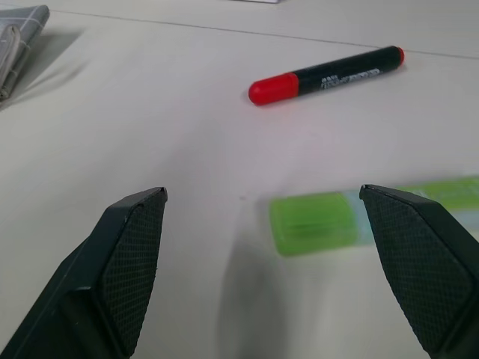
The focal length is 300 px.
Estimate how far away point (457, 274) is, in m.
0.059
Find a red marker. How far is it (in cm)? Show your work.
Location: (318, 78)
Edges: (323, 63), (329, 88)
Apparent span = sqrt((329 - 323)**2 + (88 - 63)**2) = 26 px
Actual span ~ 1.8 cm
Depth = focal length * actual span / apparent span = 300 * 1.8 / 26 = 20.8 cm
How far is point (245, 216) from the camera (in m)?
0.152
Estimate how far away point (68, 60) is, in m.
0.266
